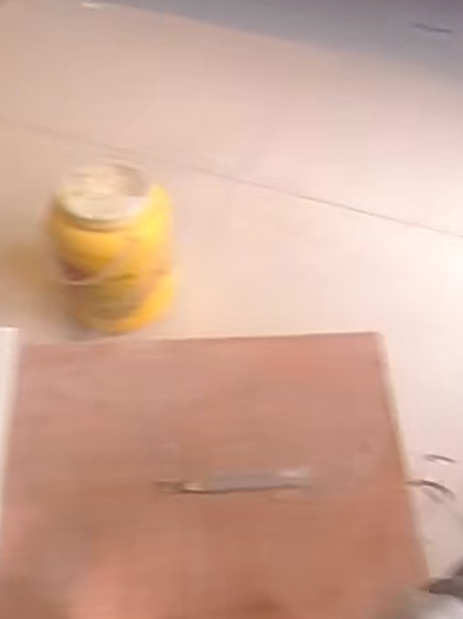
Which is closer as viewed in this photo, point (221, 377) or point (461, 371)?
point (221, 377)

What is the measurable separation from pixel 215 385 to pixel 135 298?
0.610ft

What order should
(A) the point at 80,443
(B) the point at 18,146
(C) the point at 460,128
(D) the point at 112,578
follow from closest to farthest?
(D) the point at 112,578, (A) the point at 80,443, (C) the point at 460,128, (B) the point at 18,146

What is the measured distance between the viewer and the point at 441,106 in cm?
153.7

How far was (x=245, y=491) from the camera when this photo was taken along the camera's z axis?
0.93 m

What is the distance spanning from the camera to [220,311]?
1377 mm

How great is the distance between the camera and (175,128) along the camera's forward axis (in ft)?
5.51

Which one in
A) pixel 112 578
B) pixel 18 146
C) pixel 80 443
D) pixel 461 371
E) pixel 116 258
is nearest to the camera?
pixel 112 578

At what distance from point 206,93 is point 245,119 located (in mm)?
94

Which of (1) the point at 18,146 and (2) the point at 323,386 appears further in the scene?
(1) the point at 18,146

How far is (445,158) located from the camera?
4.924 ft

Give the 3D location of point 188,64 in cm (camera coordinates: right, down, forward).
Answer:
(-8.3, -48.0, 169.9)

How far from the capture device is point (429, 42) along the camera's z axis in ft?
5.20

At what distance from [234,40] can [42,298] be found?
0.66m

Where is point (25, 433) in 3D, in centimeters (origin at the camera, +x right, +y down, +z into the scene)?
(-23.3, 14.1, 93.8)

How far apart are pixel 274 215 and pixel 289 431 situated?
0.50m

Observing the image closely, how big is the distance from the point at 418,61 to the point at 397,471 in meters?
0.93

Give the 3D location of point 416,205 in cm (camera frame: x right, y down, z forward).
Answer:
(33.2, -18.5, 149.3)

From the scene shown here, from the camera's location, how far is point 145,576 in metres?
0.86

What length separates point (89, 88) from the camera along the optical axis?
1.68 meters

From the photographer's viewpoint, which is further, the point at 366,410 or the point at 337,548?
the point at 366,410

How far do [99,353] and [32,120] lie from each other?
2.620 feet

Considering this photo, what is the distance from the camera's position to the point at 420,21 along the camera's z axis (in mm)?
1610
